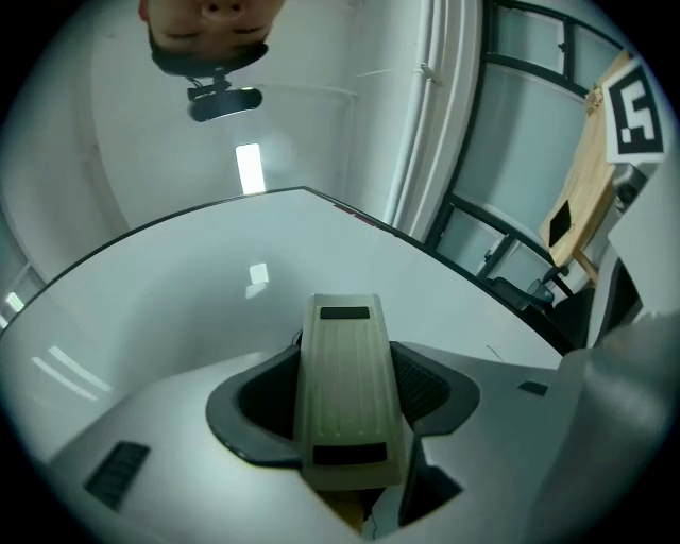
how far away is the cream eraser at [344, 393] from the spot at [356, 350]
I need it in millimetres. 24 millimetres
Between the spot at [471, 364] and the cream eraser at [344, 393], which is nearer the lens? the cream eraser at [344, 393]
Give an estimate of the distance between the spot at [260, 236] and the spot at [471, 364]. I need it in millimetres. 298 millimetres
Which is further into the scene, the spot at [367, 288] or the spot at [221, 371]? the spot at [367, 288]
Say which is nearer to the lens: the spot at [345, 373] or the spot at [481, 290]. the spot at [345, 373]
